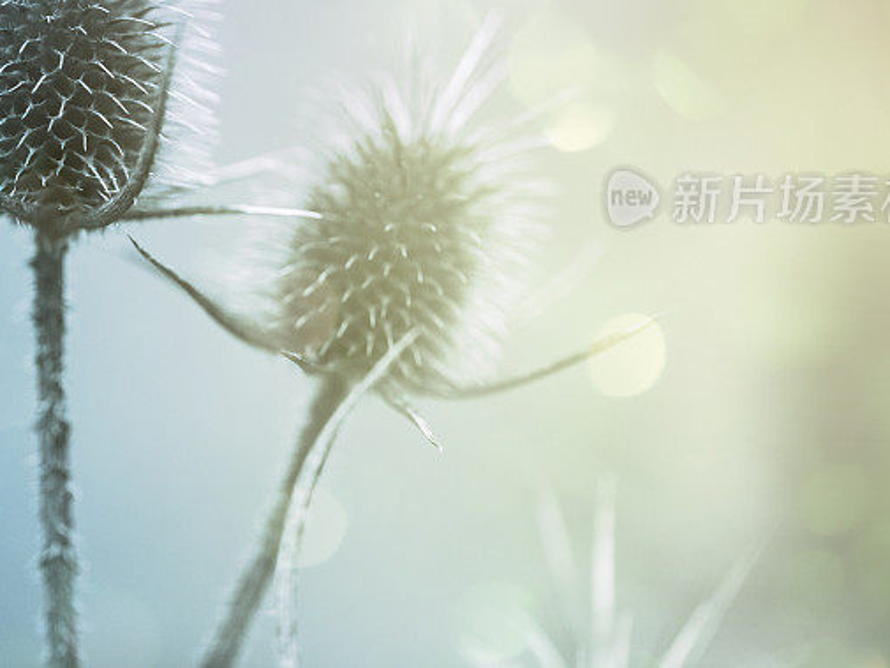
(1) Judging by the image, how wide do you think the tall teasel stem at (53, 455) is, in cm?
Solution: 0.4
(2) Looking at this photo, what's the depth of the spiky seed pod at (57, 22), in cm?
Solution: 15.9
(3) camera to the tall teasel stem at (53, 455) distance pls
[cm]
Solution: 15.6
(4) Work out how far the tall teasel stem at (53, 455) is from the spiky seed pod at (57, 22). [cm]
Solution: 5.9
